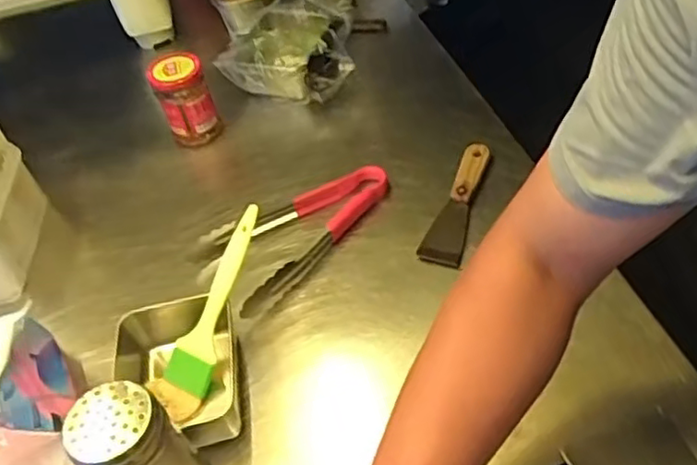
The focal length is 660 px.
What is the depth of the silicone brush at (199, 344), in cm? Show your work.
Opposite edges: (258, 209), (153, 394)
Physical size parallel to the image plane ≈ 20.4 cm
Apparent size = √((258 - 153)² + (394 - 209)²) = 213 px
Distance from the camera = focal length · physical size / apparent size = 660 · 20.4 / 213 = 63.2 cm
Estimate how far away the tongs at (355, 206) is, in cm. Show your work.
Opposite edges: (239, 314), (385, 171)
Physical size parallel to the image plane ≈ 22.8 cm
Apparent size = √((385 - 239)² + (314 - 171)²) = 204 px
Distance from the camera = focal length · physical size / apparent size = 660 · 22.8 / 204 = 73.8 cm
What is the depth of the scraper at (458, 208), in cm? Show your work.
Opposite edges: (472, 143), (437, 264)
Physical size parallel to the image plane ≈ 14.5 cm
Apparent size = √((472 - 437)² + (264 - 143)²) = 126 px
Distance from the camera = focal length · physical size / apparent size = 660 · 14.5 / 126 = 76.0 cm
